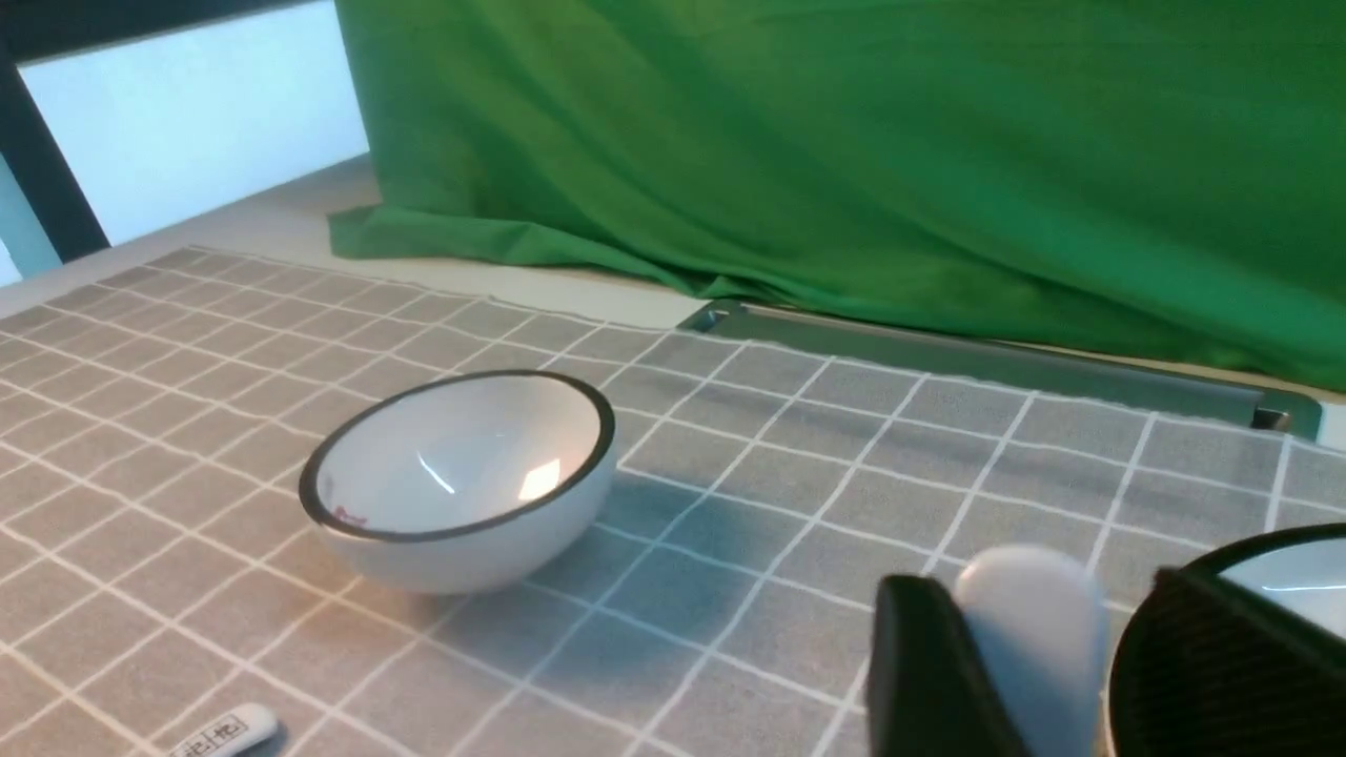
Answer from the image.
i wonder if the bowl at (x=455, y=482) is wider than 9 in no
